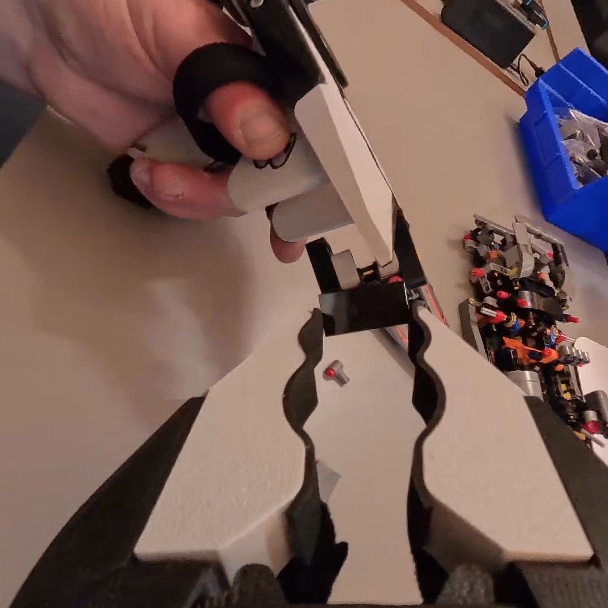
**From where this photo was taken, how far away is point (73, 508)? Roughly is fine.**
18 centimeters.

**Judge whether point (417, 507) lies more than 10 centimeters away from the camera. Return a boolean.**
False

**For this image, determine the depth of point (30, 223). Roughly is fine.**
24 centimeters.

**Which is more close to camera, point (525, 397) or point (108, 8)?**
Point (525, 397).

